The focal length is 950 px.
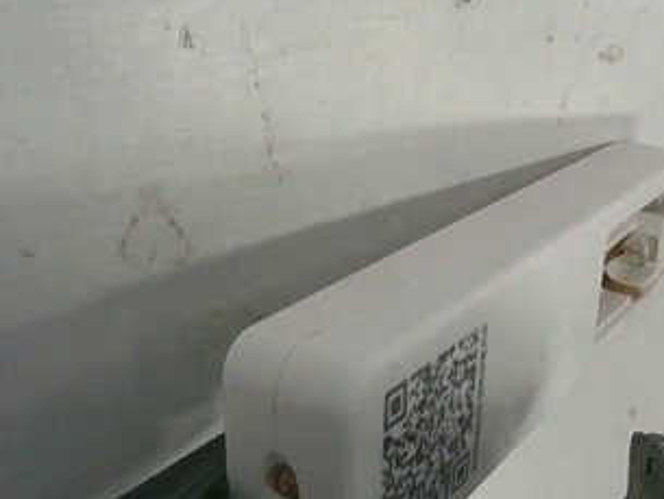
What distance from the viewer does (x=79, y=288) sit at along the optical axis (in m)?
0.138

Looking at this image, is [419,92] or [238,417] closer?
[238,417]

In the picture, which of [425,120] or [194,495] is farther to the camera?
[425,120]

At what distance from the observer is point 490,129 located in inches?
7.54

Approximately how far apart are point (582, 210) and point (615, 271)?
0.133 feet

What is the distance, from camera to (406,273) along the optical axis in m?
0.138

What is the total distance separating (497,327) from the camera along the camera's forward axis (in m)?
0.141

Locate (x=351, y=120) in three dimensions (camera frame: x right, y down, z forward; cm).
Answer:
(0.4, -2.1, 16.4)

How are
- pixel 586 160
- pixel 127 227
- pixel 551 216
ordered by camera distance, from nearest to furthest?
pixel 127 227, pixel 551 216, pixel 586 160

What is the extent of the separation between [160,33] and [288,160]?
31 millimetres

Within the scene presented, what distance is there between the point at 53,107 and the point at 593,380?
180mm

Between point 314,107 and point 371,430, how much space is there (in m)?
0.062

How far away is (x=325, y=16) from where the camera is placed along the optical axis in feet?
0.504

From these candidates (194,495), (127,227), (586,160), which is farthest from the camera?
(586,160)

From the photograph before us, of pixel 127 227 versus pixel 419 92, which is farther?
pixel 419 92

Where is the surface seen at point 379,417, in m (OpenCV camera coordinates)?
(0.006, 0.021, 0.116)

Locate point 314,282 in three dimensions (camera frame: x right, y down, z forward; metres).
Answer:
(-0.002, 0.006, 0.170)

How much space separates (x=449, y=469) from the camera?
13.6cm

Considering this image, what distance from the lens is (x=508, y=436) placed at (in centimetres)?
15.3

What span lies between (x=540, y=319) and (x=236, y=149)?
5.6 centimetres

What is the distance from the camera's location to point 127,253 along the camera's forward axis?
0.141 metres

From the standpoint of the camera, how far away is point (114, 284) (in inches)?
5.55

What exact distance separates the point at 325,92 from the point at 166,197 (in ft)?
0.108
